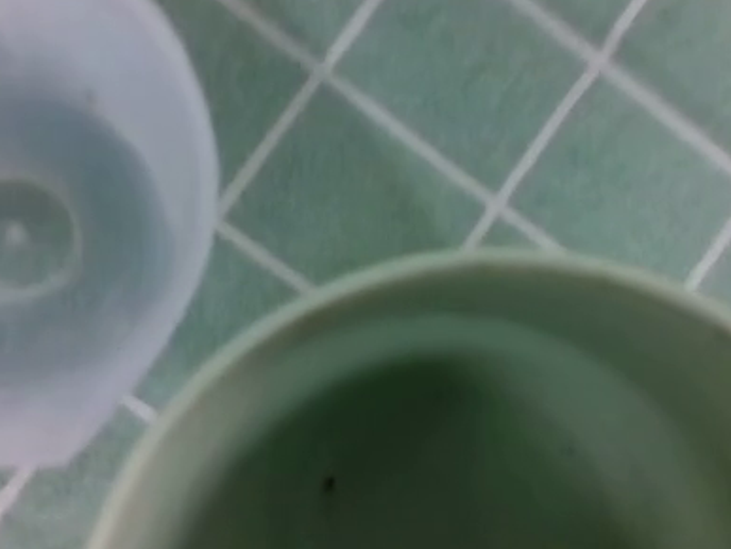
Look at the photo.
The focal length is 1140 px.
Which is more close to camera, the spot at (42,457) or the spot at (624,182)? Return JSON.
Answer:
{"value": "spot at (42,457)"}
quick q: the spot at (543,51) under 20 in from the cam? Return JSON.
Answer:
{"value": true}
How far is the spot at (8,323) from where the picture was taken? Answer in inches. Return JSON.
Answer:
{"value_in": 9.6}
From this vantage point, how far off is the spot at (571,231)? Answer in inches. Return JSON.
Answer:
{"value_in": 11.0}
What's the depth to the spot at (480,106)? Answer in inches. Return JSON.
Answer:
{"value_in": 10.9}
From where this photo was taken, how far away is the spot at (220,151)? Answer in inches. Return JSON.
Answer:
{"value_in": 10.2}
